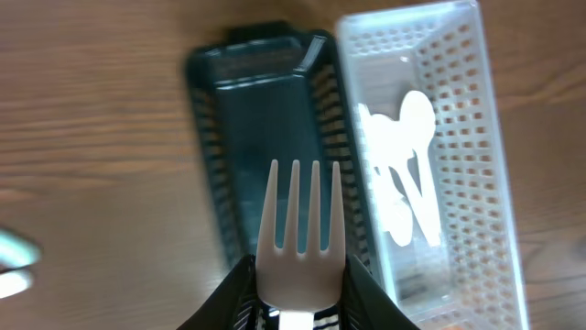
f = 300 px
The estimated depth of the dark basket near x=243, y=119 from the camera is 12 in.
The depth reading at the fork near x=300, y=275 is 3 in.
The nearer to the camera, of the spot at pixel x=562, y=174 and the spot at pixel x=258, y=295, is the spot at pixel x=258, y=295.
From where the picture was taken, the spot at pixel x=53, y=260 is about 12 in away.
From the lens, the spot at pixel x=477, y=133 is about 11 in away.
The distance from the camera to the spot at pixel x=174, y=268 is 12 in.
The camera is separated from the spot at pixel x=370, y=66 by 13 in.
